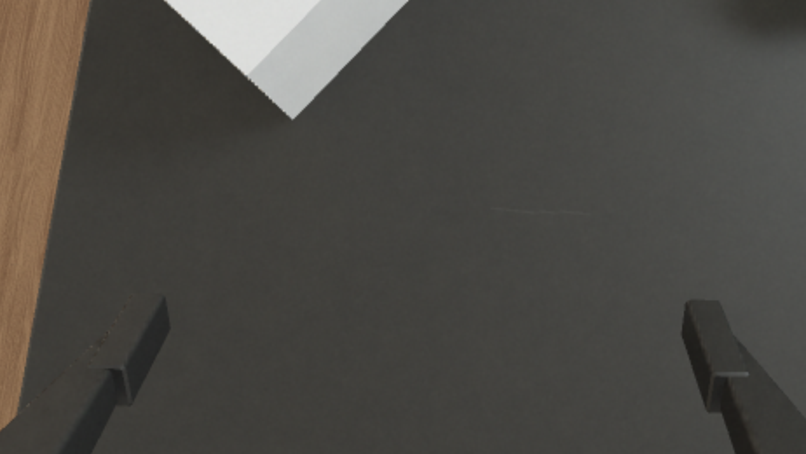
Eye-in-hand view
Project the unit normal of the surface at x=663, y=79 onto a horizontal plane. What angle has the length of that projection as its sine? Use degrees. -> 0
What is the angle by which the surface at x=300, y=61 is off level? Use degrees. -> 90
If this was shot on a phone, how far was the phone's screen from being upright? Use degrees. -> 82
